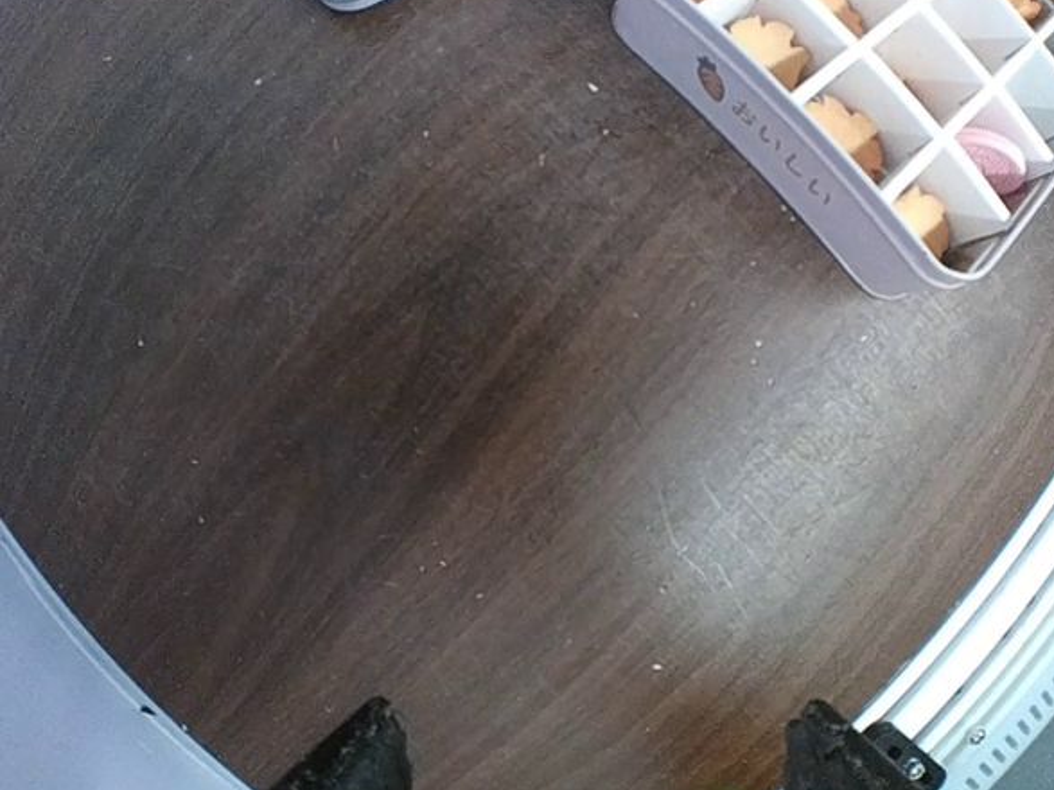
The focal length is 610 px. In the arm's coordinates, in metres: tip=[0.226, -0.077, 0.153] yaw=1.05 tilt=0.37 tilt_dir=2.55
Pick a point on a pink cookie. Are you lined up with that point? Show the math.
Pink cookie: pixel (995, 153)
Where the gripper would land: (585, 536)
Gap right in the image ≈ 0.165 m
Gap up in the image ≈ 0.158 m
Image right, in the arm's axes = (cos(yaw), sin(yaw)) = (cos(1.05), sin(1.05)) = (0.498, 0.867)
Image up, in the arm's axes = (-sin(yaw), cos(yaw)) = (-0.867, 0.498)
Move = gap right × image right + gap up × image up = 0.165 × (0.498, 0.867) + 0.158 × (-0.867, 0.498) = (-0.055, 0.222) m
New position = tip + move = (0.226, -0.077) + (-0.055, 0.222) = (0.171, 0.145) m
Length of the move = √((-0.055)² + 0.222²) = 0.229 m
Lined up (within 0.02 m)? 0.229 ≥ 0.02, so no
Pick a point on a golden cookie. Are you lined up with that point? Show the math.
Golden cookie: pixel (767, 42)
Where the gripper would land: (585, 536)
Gap right in the image ≈ 0.069 m
Gap up in the image ≈ 0.194 m
Image right, in the arm's axes = (cos(yaw), sin(yaw)) = (cos(1.05), sin(1.05)) = (0.498, 0.867)
Image up, in the arm's axes = (-sin(yaw), cos(yaw)) = (-0.867, 0.498)
Move = gap right × image right + gap up × image up = 0.069 × (0.498, 0.867) + 0.194 × (-0.867, 0.498) = (-0.134, 0.156) m
New position = tip + move = (0.226, -0.077) + (-0.134, 0.156) = (0.092, 0.079) m
Length of the move = √((-0.134)² + 0.156²) = 0.206 m
Lined up (within 0.02 m)? 0.206 ≥ 0.02, so no
